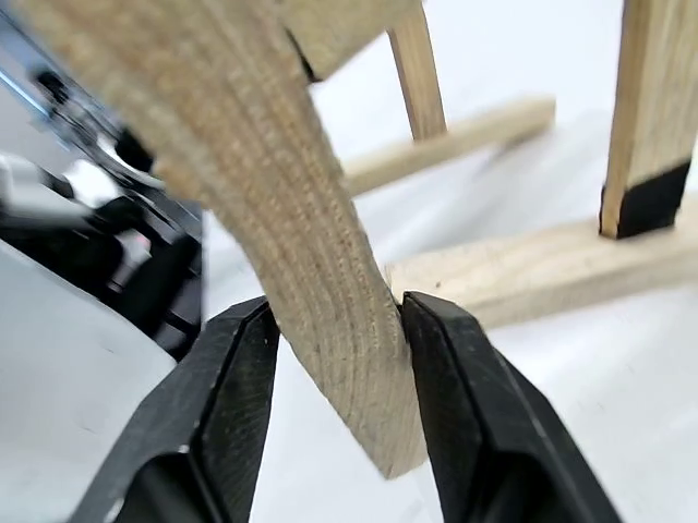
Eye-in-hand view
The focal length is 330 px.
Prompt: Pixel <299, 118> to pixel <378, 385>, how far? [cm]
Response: 7cm

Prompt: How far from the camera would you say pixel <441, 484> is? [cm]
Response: 7cm

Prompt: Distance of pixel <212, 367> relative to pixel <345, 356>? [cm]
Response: 4cm

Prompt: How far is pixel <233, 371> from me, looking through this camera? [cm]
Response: 6cm

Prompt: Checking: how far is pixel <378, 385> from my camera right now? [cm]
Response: 10cm

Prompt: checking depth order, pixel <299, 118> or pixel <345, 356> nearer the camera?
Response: pixel <299, 118>

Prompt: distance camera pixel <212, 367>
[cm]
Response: 6cm

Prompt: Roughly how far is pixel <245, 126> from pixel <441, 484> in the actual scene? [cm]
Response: 8cm

